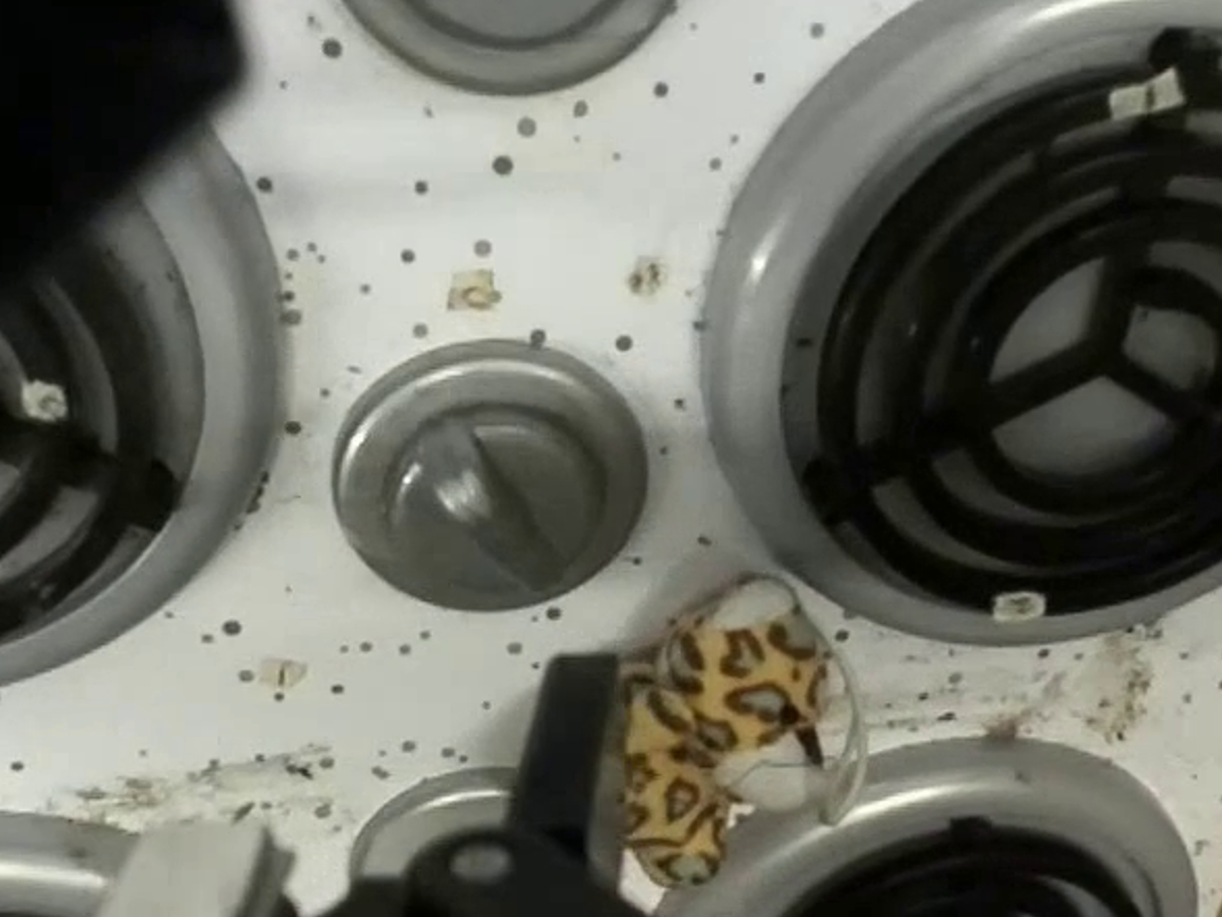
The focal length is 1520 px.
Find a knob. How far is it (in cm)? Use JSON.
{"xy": [492, 440], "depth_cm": 24.7}
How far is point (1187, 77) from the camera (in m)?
0.228
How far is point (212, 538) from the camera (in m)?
0.246
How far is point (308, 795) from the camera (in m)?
0.289
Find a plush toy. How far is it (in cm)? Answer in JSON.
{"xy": [741, 683], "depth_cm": 26.6}
